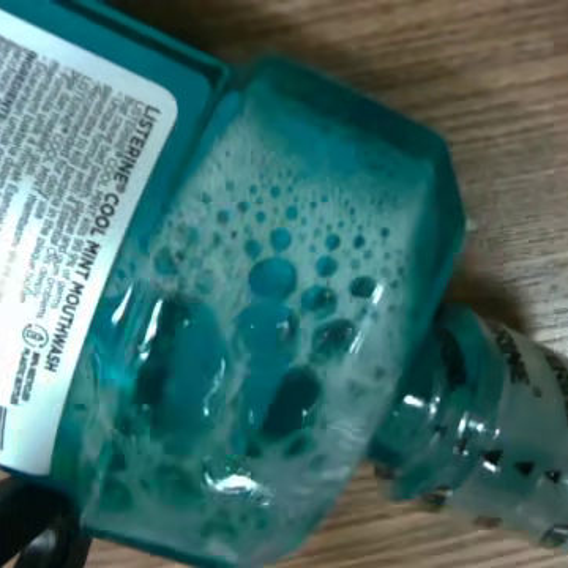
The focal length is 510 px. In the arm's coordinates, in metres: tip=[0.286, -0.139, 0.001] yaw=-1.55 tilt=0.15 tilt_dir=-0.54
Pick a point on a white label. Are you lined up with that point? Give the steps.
White label: at (7, 131)
Going straight down, the gripper lands at: (341, 431)
Error right in the picture ≈ -0.043 m
Error up in the picture ≈ 0.061 m
Picture right, in the arm's axes = (cos(yaw), sin(yaw)) = (cos(-1.55), sin(-1.55)) = (0.021, -1.000)
Picture up, in the arm's axes = (-sin(yaw), cos(yaw)) = (1.000, 0.021)
Move = error right · picture right + error up · picture up = -0.043 · (0.021, -1.000) + 0.061 · (1.000, 0.021) = (0.060, 0.044) m
Target = tip + move = (0.286, -0.139) + (0.060, 0.044) = (0.346, -0.095) m
Length of the move = √(0.060² + 0.044²) = 0.074 m
Lined up (within 0.02 m)? 0.074 ≥ 0.02, so no
